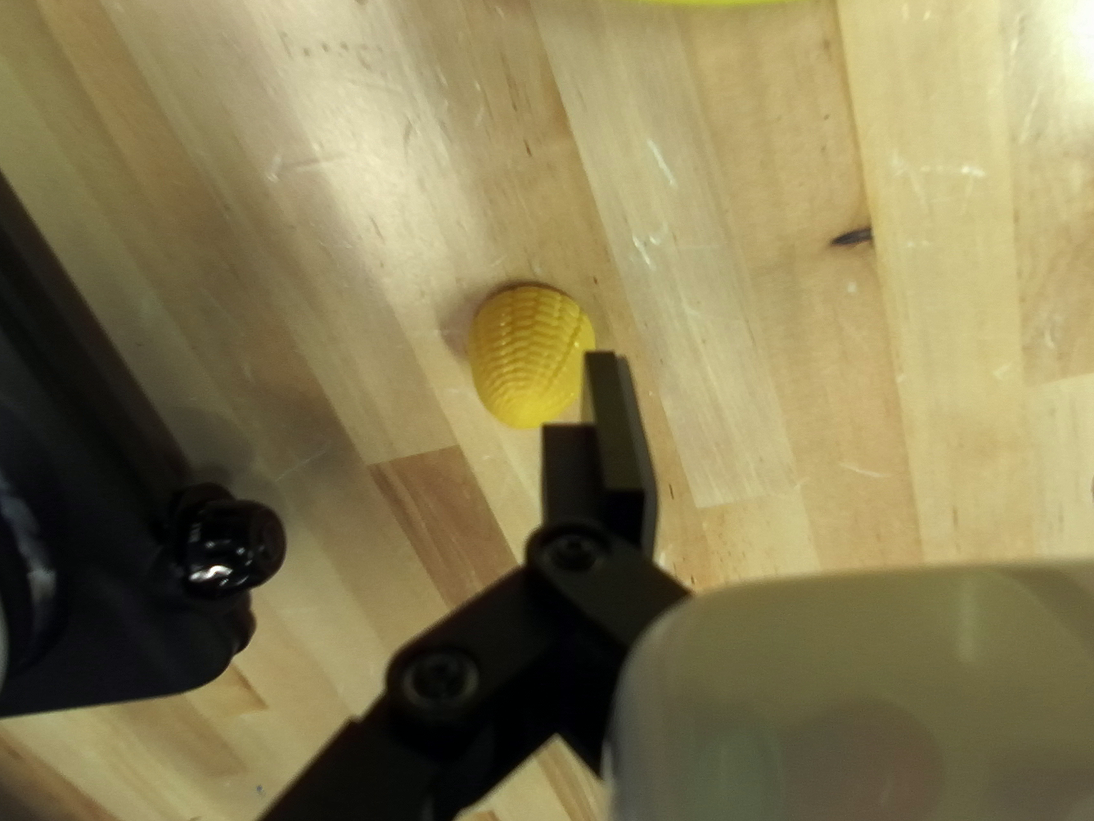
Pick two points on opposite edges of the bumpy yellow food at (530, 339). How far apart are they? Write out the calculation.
Physical span ≈ 4.3 cm
Edge pixels: (505, 424), (547, 285)
Span in pixels = √((547 − 505)² + (424 − 285)²) = 145 px
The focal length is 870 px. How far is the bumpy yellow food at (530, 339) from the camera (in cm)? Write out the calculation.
Distance = focal length × physical span / span in pixels = 870 × 4.3 / 145 = 25.8 cm
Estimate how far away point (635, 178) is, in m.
0.24
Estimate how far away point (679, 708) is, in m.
0.07
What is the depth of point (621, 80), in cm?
22.5
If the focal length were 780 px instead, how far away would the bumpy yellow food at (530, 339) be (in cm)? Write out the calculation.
Distance = focal length × physical span / span in pixels = 780 × 4.3 / 145 = 23.1 cm
